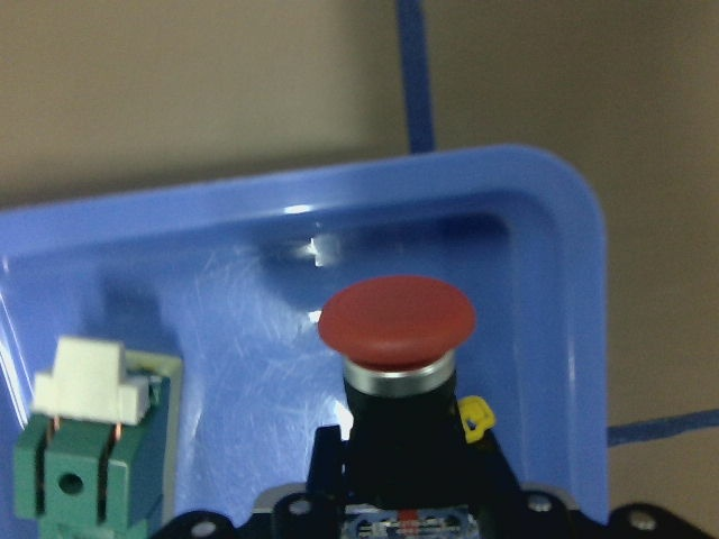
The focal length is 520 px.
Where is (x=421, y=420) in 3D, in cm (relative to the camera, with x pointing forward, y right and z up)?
(13.1, 1.5, -3.8)

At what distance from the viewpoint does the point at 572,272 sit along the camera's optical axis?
0.597 ft

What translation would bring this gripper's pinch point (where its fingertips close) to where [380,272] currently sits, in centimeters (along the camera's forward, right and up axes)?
(4.6, -0.5, 5.7)

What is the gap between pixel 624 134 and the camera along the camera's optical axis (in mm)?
198

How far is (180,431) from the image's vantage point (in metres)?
0.223

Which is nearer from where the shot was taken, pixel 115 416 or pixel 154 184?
pixel 115 416

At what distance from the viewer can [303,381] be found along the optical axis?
0.218 metres

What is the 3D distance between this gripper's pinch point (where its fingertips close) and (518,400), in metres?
0.080

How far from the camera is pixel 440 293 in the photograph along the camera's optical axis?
0.461 ft

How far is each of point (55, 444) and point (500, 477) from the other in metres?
0.145

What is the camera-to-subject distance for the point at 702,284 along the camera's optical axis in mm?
212

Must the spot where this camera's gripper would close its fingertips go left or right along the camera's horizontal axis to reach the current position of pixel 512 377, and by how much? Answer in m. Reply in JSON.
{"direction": "right", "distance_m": 0.050}

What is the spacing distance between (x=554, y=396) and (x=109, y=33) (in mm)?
214

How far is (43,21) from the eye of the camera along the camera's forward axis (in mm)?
185

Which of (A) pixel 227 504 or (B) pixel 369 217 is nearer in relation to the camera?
(B) pixel 369 217

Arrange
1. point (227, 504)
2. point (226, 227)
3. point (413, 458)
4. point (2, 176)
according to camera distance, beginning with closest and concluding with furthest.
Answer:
1. point (413, 458)
2. point (226, 227)
3. point (2, 176)
4. point (227, 504)

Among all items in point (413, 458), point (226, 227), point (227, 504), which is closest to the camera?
point (413, 458)

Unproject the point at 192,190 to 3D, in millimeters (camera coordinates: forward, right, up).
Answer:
(169, -55, 26)

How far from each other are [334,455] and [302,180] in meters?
0.085

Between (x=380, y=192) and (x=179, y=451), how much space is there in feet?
0.476

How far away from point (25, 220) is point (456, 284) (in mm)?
153

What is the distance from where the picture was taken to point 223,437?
22.4cm

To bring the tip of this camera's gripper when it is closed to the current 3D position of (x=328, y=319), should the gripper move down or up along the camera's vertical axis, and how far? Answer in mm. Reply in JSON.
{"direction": "up", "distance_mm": 45}

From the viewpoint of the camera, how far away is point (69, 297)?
0.208 m

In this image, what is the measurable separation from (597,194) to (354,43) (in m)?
0.109

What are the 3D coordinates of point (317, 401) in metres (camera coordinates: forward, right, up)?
(0.220, -0.019, -0.055)

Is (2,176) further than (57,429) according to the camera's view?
Yes
